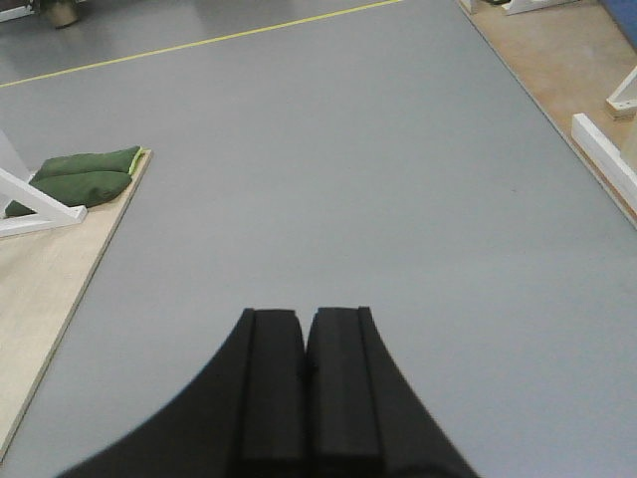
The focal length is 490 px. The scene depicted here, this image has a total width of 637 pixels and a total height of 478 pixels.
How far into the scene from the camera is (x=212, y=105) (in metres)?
2.299

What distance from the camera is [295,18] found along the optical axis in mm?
3036

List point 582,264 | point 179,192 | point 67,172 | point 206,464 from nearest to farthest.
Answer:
point 206,464 < point 582,264 < point 179,192 < point 67,172

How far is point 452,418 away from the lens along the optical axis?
0.940 metres

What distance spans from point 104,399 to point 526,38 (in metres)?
2.036

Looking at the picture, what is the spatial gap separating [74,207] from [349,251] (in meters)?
1.034

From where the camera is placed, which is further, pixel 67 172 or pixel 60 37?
pixel 60 37

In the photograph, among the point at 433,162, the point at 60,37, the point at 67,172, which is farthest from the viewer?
the point at 60,37

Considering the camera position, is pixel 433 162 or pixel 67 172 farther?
pixel 67 172

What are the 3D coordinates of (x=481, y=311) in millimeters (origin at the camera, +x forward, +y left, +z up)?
(1100, -400, -213)

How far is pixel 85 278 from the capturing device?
1.470m

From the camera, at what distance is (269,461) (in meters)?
0.080

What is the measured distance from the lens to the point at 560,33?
2017 millimetres

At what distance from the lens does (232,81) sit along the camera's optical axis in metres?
2.476

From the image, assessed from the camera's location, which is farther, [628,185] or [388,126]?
[388,126]

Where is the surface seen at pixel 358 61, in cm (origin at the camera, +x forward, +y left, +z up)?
(230.9, -26.1, 73.3)

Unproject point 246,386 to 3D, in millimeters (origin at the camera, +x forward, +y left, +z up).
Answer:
(98, 11, -34)

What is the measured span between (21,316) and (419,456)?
1.576 metres

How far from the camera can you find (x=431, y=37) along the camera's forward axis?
2327 millimetres

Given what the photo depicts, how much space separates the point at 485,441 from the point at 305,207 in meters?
0.840

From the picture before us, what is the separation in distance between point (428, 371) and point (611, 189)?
2.370ft

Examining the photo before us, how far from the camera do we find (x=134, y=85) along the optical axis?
2.748 m

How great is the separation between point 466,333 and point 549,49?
4.610 feet
